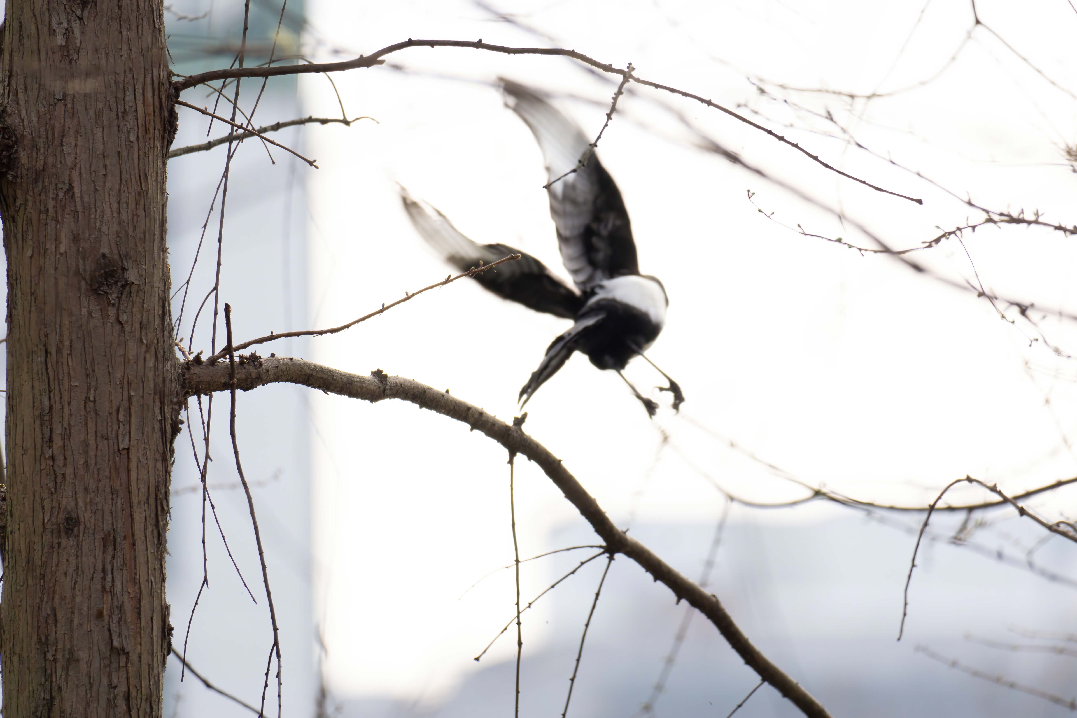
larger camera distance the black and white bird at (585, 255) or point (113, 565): the black and white bird at (585, 255)
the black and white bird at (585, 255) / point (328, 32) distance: 33.8 centimeters
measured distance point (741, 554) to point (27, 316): 63.7 centimeters
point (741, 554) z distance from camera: 89.9 centimeters
